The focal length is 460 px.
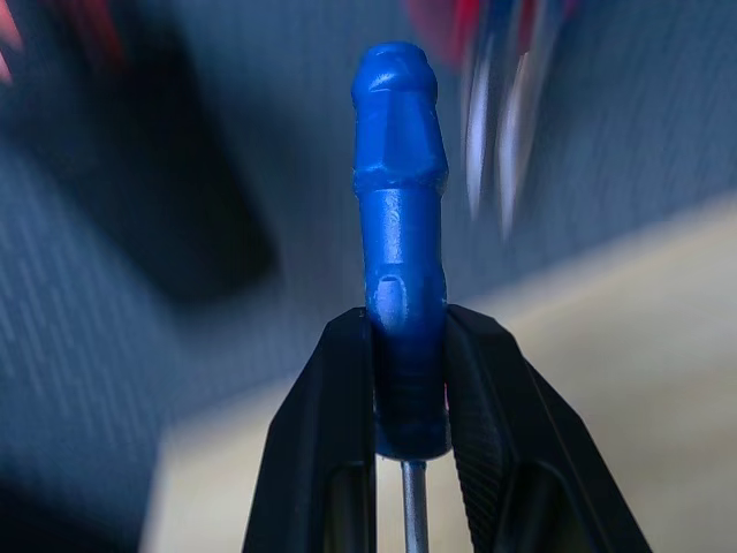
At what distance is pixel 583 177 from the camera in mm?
273

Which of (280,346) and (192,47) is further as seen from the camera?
(280,346)

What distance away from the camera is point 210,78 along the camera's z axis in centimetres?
20.7

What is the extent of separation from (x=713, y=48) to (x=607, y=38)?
64 millimetres

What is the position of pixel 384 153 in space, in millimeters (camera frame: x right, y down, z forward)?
(3, -25, 92)

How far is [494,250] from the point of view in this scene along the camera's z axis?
29.5 centimetres

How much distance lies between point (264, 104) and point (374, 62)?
13.4 centimetres

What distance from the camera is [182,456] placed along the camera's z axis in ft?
1.068

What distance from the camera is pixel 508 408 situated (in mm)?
65

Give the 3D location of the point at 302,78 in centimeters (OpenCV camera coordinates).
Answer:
(-3.1, -9.5, 21.4)

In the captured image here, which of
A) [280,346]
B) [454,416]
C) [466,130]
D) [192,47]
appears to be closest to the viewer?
[454,416]

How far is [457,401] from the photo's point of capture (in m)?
0.080

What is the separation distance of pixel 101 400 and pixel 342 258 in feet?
0.639

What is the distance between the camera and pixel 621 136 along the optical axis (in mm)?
261

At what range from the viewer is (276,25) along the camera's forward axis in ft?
0.657

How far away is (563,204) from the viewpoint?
0.282 meters

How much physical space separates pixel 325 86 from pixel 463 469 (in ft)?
0.630

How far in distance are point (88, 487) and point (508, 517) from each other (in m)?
0.400

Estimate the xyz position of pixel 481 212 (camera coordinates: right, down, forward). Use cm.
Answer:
(6.8, -4.1, 27.6)

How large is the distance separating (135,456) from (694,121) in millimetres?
444

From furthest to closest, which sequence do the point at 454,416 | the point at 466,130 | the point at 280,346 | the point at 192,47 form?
the point at 280,346, the point at 466,130, the point at 192,47, the point at 454,416

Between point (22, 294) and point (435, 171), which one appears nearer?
point (435, 171)

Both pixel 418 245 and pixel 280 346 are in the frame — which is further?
pixel 280 346
